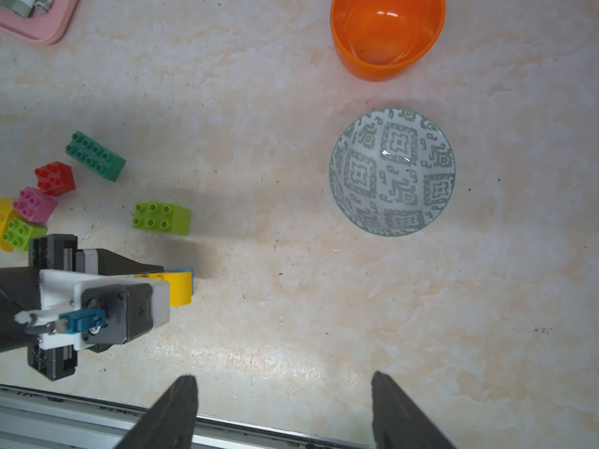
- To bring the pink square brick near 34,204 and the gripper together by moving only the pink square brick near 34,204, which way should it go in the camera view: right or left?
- Right.
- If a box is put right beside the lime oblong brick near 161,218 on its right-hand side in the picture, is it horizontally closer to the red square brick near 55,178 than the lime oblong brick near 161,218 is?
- No.
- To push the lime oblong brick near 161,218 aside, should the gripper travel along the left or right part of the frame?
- Left.
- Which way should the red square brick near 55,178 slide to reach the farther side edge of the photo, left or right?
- Right.
